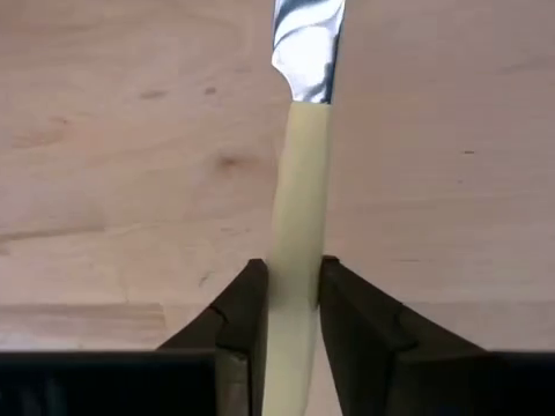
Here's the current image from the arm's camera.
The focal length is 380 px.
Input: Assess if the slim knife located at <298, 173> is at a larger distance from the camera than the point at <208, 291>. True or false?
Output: false
